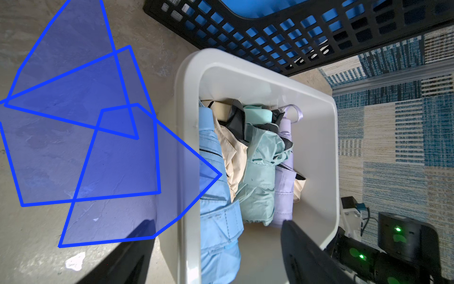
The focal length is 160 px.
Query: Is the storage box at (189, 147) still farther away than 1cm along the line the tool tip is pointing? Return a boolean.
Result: true
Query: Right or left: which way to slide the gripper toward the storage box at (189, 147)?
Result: left
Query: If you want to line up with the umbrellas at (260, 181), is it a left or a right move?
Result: right
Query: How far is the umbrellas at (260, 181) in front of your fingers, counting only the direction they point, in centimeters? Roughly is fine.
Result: 11cm
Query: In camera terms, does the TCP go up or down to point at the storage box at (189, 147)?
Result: up
